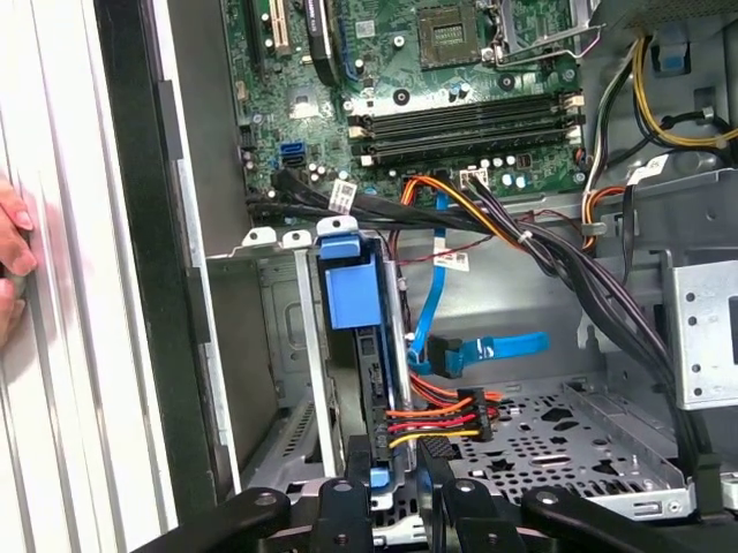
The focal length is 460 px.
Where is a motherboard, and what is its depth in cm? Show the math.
Position in the image: (364, 92)
Edges: (235, 99), (582, 99)
Apparent size = 582 − 235 = 347 px
Actual size ≈ 24.0 cm
Distance = focal length × actual size / apparent size = 460 × 24.0 / 347 = 31.8 cm
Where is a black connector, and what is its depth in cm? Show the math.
Position in the image: (477, 408)
Edges: (470, 389), (480, 441)
Apparent size = √((480 − 470)² + (441 − 389)²) = 53 px
Actual size ≈ 2.3 cm
Distance = focal length × actual size / apparent size = 460 × 2.3 / 53 = 20.0 cm
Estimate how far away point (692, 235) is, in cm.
22.2
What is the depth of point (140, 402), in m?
0.37
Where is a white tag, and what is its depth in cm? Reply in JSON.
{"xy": [344, 190], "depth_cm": 26.1}
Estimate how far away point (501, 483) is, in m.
0.23
